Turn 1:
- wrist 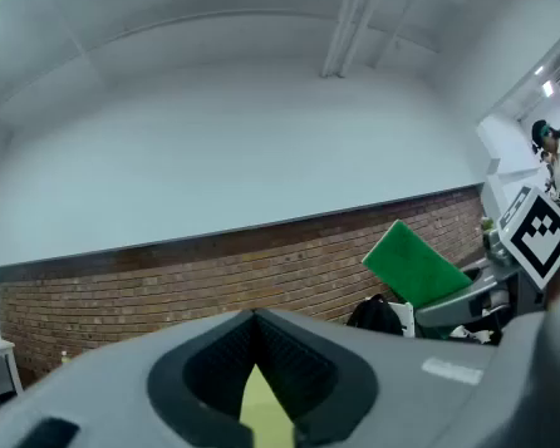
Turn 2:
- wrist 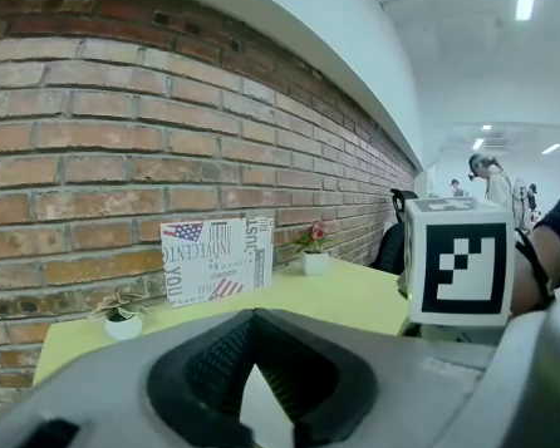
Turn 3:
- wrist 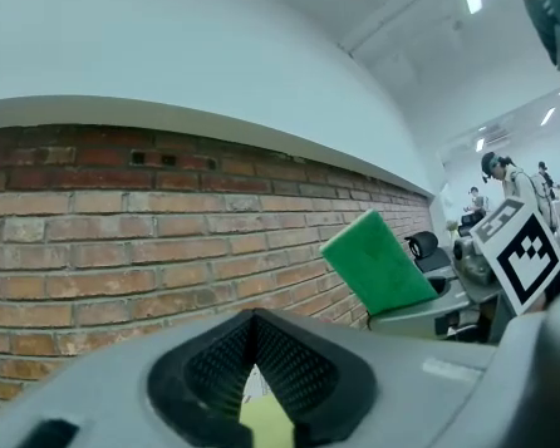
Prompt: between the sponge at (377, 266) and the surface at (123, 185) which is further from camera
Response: the surface at (123, 185)

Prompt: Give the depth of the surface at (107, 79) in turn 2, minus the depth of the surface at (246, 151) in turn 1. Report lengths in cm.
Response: -101.3cm

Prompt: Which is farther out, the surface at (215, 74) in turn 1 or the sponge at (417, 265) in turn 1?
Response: the surface at (215, 74) in turn 1

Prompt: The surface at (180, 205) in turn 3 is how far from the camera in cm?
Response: 41.5cm

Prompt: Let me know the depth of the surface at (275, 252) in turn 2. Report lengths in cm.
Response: 56.6cm

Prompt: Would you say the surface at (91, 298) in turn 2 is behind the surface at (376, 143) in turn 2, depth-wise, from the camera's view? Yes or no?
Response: no

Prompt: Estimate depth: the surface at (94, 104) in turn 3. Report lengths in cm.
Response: 22.2cm

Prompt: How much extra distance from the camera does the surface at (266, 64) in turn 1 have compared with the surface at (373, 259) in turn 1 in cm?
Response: 129.0cm

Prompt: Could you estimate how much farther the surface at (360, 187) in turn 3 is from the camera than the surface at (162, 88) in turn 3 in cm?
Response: 73.5cm

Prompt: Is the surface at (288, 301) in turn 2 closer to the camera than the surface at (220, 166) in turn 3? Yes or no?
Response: yes

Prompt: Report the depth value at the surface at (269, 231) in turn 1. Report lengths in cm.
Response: 124.2cm

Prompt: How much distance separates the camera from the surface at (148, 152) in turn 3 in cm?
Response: 38.3cm

